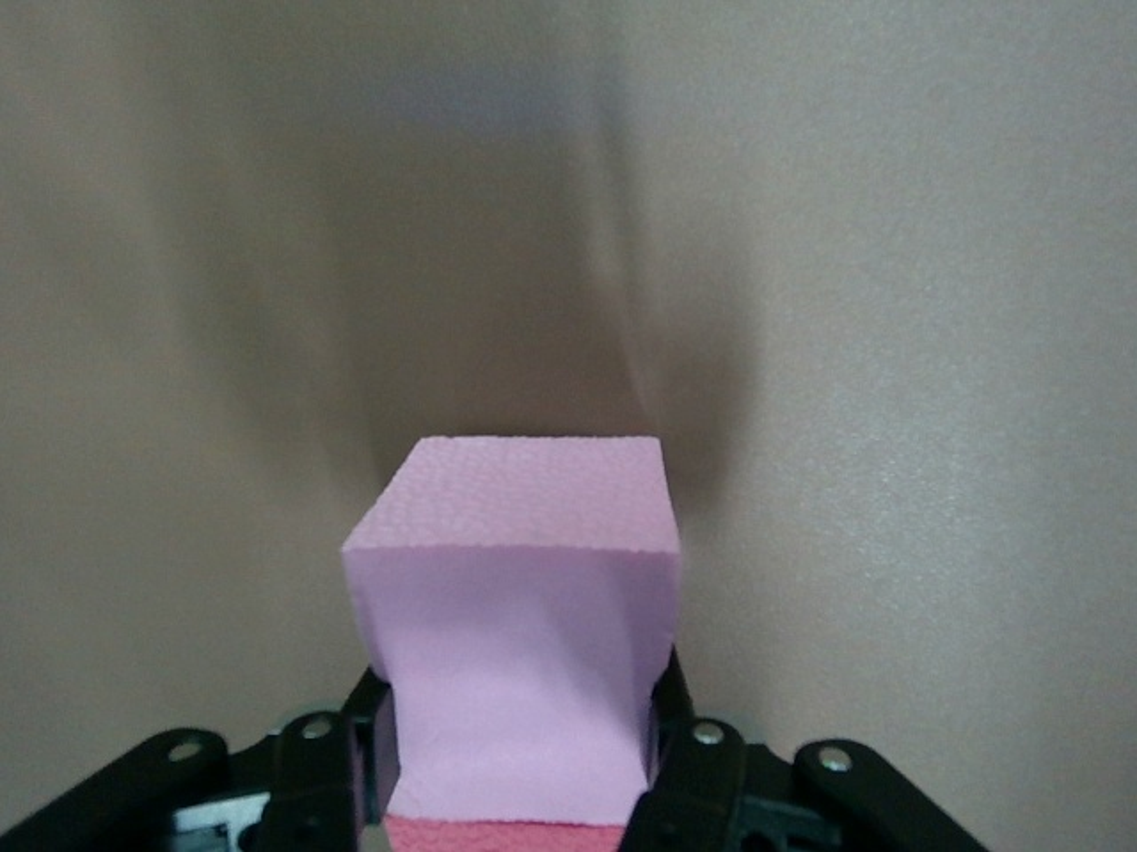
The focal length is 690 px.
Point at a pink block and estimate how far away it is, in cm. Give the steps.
Position in the image: (510, 563)
Endpoints: (360, 629), (673, 632)
Apparent span = √((673 − 360)² + (632 − 629)²) = 313 px
True span ≈ 5.8 cm
Distance from the camera = focal length × true span ÷ apparent span = 690 × 5.8 ÷ 313 = 12.8 cm
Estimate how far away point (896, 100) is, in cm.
13.9
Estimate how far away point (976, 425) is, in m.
0.156
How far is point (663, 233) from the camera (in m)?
0.154
